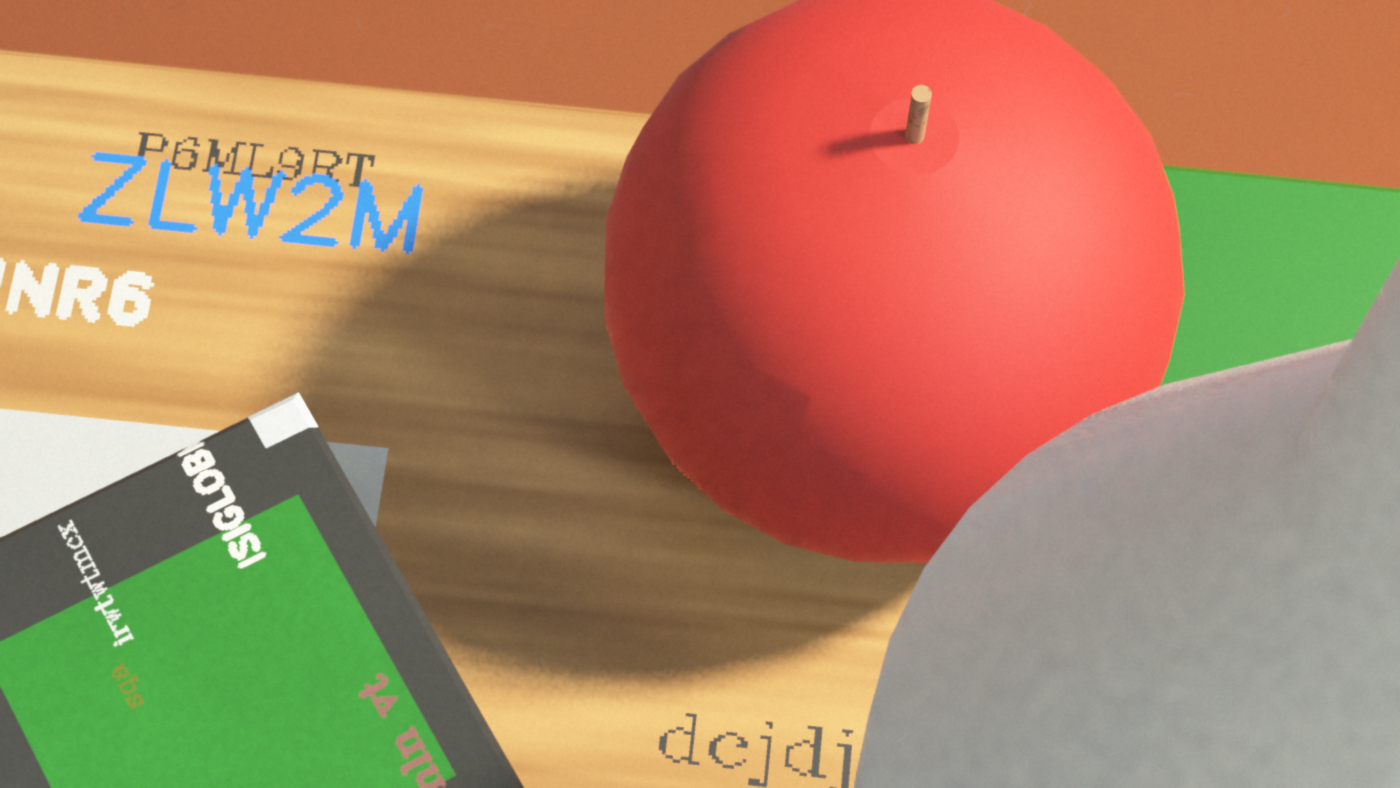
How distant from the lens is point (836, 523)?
40.2 cm

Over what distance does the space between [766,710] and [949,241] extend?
8.3 centimetres

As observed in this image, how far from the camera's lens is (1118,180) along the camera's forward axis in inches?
15.58

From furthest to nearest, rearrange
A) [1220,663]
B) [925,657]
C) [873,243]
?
1. [873,243]
2. [925,657]
3. [1220,663]

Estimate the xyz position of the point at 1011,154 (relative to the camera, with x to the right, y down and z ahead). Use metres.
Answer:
(0.040, -0.031, 0.389)

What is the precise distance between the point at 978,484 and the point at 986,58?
56mm

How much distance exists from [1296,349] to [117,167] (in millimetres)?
182

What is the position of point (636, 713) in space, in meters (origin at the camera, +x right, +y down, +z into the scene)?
(-0.009, 0.045, 0.430)

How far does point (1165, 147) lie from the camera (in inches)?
48.13

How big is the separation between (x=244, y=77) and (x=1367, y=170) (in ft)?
2.686

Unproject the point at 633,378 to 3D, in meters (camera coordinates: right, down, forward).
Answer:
(-0.009, -0.002, 0.410)

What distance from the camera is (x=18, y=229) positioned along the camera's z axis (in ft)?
1.517

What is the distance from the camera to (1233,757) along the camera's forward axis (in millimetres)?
190

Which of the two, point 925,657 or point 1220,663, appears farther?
point 925,657

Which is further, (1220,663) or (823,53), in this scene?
(823,53)

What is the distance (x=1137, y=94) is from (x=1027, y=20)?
0.836 meters

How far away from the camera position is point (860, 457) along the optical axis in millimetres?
390

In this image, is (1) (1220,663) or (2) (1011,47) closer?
(1) (1220,663)

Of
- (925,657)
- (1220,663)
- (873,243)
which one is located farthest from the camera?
(873,243)

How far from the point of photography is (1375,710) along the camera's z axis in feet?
0.591

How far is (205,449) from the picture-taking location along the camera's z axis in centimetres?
27.3

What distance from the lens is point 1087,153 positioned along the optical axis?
394 millimetres
